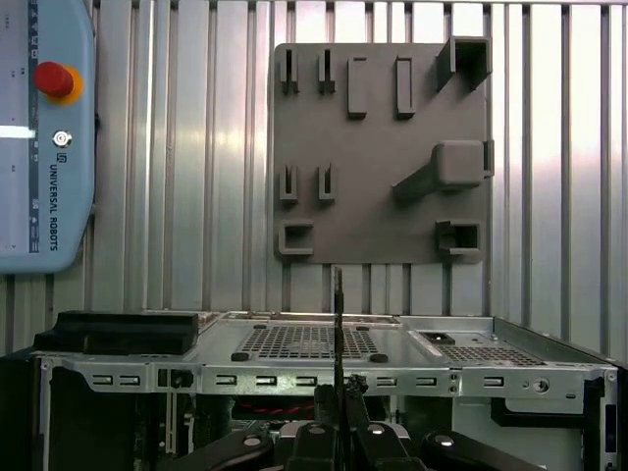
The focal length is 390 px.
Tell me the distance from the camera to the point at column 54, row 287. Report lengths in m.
0.383 m
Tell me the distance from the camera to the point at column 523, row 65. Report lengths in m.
0.388 m
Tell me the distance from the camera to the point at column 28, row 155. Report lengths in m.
0.357 m
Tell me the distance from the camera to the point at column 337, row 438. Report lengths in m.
0.110 m
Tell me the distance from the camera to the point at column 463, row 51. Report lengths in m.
0.358 m
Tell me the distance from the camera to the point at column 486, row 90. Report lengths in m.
0.386 m
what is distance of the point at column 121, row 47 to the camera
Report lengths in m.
0.388 m
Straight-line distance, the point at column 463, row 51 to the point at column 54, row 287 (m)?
0.456 m
